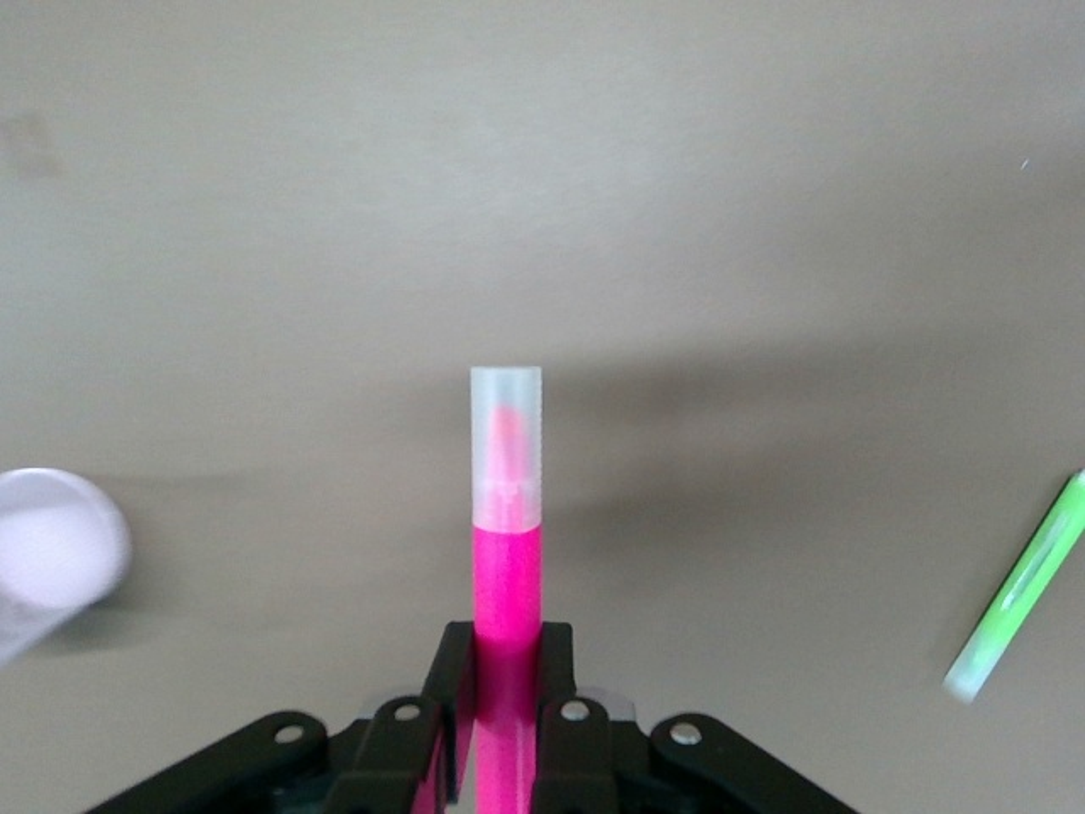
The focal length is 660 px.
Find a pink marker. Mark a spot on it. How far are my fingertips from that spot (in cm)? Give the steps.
Where the fingertips would meet: at (506, 662), depth ≈ 16.4 cm
Pink marker: at (506, 394), depth ≈ 14.6 cm
Forward = object depth − fingertip depth = 14.6 − 16.4 = -1.8 cm
Right of the fingertips ≈ 0.1 cm
Down from the fingertips ≈ -6.7 cm
Total distance = √(forward² + right² + down²) = √((-1.8)² + 0.1² + (-6.7)²) = 6.9 cm
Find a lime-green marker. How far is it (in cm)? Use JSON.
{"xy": [1060, 529], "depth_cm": 32.3}
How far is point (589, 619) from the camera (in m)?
0.36
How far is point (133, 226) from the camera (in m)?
0.32
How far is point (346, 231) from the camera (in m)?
0.31
